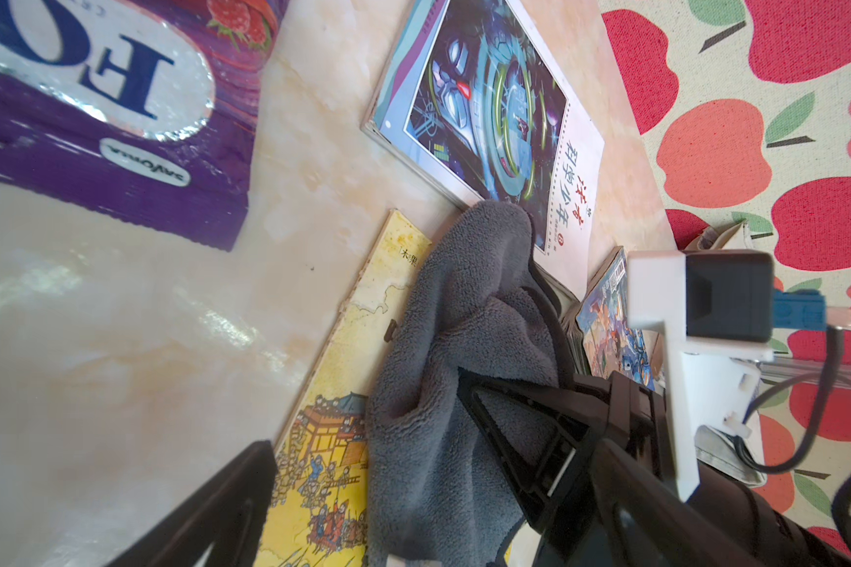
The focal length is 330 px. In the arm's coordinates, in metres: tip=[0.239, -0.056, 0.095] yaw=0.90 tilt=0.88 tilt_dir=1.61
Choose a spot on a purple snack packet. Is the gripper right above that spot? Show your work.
Purple snack packet: pixel (114, 72)
Spot straight below the gripper: (319, 390)
Offset right in the image ~ -0.073 m
Offset up in the image ~ 0.106 m
Image right, in the arm's axes = (cos(yaw), sin(yaw)) = (cos(0.90), sin(0.90)) = (0.622, 0.783)
Image up, in the arm's axes = (-sin(yaw), cos(yaw)) = (-0.783, 0.622)
Move = offset right * image right + offset up * image up = -0.073 * (0.622, 0.783) + 0.106 * (-0.783, 0.622) = (-0.128, 0.009) m
Target = tip + move = (0.239, -0.056) + (-0.128, 0.009) = (0.111, -0.047) m
Length of the move = sqrt((-0.128)**2 + 0.009**2) = 0.128 m
Lined up (within 0.02 m)? 0.128 >= 0.02, so no
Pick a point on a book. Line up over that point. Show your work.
Book: pixel (476, 113)
Spot straight below the gripper: (319, 390)
Offset right in the image ~ 0.112 m
Offset up in the image ~ 0.162 m
Image right, in the arm's axes = (cos(yaw), sin(yaw)) = (cos(0.90), sin(0.90)) = (0.622, 0.783)
Image up, in the arm's axes = (-sin(yaw), cos(yaw)) = (-0.783, 0.622)
Move = offset right * image right + offset up * image up = 0.112 * (0.622, 0.783) + 0.162 * (-0.783, 0.622) = (-0.057, 0.188) m
Target = tip + move = (0.239, -0.056) + (-0.057, 0.188) = (0.182, 0.132) m
Length of the move = sqrt((-0.057)**2 + 0.188**2) = 0.196 m
Lined up already (within 0.02 m)? 0.196 >= 0.02, so no
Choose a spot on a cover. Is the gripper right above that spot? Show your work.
Cover: pixel (613, 345)
Spot straight below the gripper: (319, 390)
Offset right in the image ~ 0.334 m
Offset up in the image ~ -0.017 m (measured in the arm's xy plane; from this camera angle, the point appears above the landing spot)
Image right, in the arm's axes = (cos(yaw), sin(yaw)) = (cos(0.90), sin(0.90)) = (0.622, 0.783)
Image up, in the arm's axes = (-sin(yaw), cos(yaw)) = (-0.783, 0.622)
Move = offset right * image right + offset up * image up = 0.334 * (0.622, 0.783) + (-0.017) * (-0.783, 0.622) = (0.221, 0.251) m
Target = tip + move = (0.239, -0.056) + (0.221, 0.251) = (0.460, 0.195) m
Length of the move = sqrt(0.221**2 + 0.251**2) = 0.334 m
Lined up (within 0.02 m)? 0.334 >= 0.02, so no
